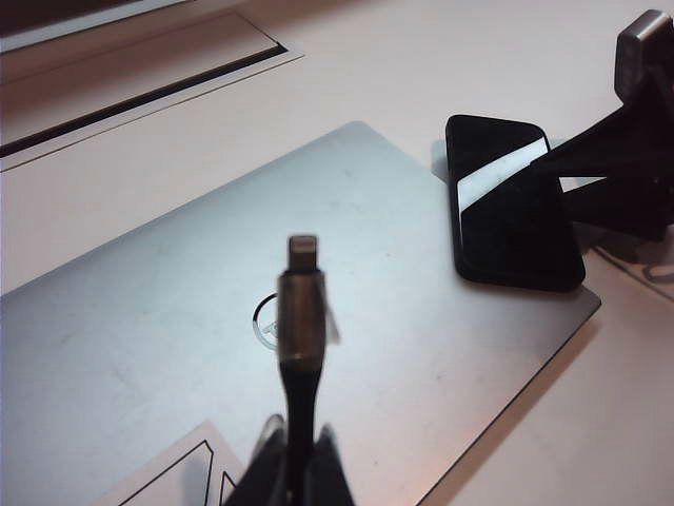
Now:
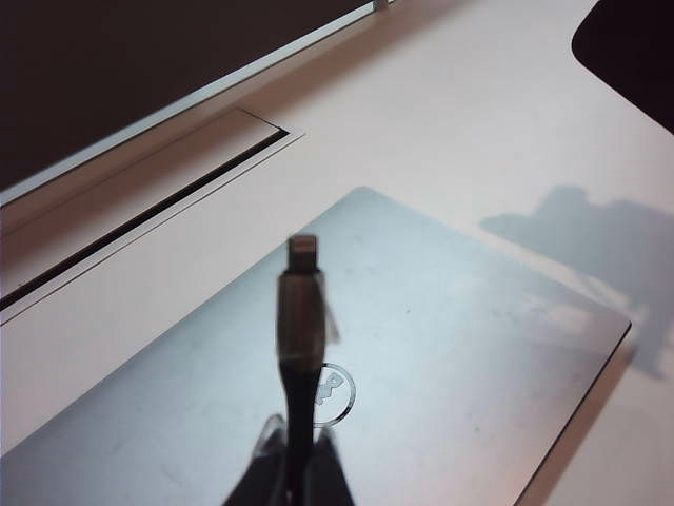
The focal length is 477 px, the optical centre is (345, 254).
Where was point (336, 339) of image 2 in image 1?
hidden
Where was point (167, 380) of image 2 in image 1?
[128, 280]
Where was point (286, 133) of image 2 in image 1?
[285, 50]
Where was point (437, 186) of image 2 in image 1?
[434, 136]
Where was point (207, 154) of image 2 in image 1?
[196, 55]
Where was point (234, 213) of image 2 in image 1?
[218, 123]
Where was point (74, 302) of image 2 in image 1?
[30, 183]
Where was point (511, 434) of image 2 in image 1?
[471, 386]
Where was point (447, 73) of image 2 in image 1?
[461, 23]
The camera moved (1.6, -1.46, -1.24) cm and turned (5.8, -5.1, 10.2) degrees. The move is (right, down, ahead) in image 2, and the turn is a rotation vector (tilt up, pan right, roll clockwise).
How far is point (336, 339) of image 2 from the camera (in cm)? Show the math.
Match in image 1: hidden, so can't triangulate
Depth by eye ~ 30.9 cm
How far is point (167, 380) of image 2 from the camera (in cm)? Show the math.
Match in image 1: (128, 280)
Lens distortion: small
With the camera's turn undone = (128, 280) rotated by (-5.8, 5.1, -10.2) degrees = (186, 361)
Disparity in x = 186 - 167 = 19 px
Pixels from centre = 186 - 345 = -159 px
Depth = (focal length * move right - pixels from centre * move ahead) / disparity = (477 * 1.6 - (-159) * (-1.24)) / 19 = (763.2 - 197.16) / 19 = 566.04 / 19 = 29.8 cm
